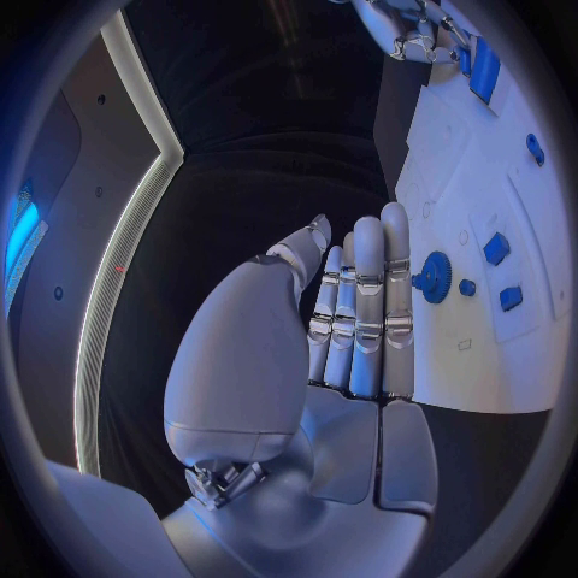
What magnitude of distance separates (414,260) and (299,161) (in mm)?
811

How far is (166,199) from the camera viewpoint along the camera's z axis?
3.679ft

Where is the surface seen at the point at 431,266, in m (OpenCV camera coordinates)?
(0.195, -0.025, 0.177)

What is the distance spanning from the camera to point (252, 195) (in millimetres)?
816

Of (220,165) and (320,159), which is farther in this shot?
(220,165)

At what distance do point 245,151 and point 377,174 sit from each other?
90.6 cm

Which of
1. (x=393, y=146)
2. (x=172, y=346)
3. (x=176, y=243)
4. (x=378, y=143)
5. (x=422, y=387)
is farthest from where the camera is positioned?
(x=176, y=243)

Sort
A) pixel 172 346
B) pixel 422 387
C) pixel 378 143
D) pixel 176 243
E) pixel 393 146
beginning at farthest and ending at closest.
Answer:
pixel 176 243 > pixel 172 346 > pixel 378 143 > pixel 393 146 > pixel 422 387

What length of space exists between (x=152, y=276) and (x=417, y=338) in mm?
1291

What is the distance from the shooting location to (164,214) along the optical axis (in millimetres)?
1034

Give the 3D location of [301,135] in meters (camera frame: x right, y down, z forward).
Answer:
(0.069, -0.831, 0.920)

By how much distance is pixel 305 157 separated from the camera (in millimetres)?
834

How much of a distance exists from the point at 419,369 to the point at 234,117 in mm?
1623

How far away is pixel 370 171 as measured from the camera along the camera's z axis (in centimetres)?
71.6

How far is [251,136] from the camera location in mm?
1064

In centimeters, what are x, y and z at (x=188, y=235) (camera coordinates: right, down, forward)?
(-62.2, -25.9, 85.2)

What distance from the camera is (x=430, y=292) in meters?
0.179

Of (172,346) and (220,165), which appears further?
(220,165)

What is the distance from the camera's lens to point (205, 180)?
1.015 metres

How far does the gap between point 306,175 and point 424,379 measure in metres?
0.849

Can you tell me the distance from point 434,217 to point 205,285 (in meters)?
0.816

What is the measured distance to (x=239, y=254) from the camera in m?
0.709

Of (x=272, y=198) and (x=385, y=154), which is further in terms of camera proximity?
(x=272, y=198)
